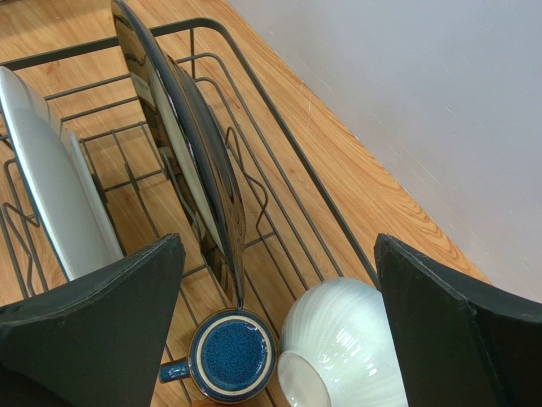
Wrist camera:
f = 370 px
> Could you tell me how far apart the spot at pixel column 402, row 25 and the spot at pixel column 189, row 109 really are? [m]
About 0.238 meters.
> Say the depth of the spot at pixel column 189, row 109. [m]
Its depth is about 0.172 meters.
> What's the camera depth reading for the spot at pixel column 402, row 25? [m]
I'd estimate 0.314 meters.
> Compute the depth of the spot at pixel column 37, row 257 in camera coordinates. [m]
That's 0.344 meters.
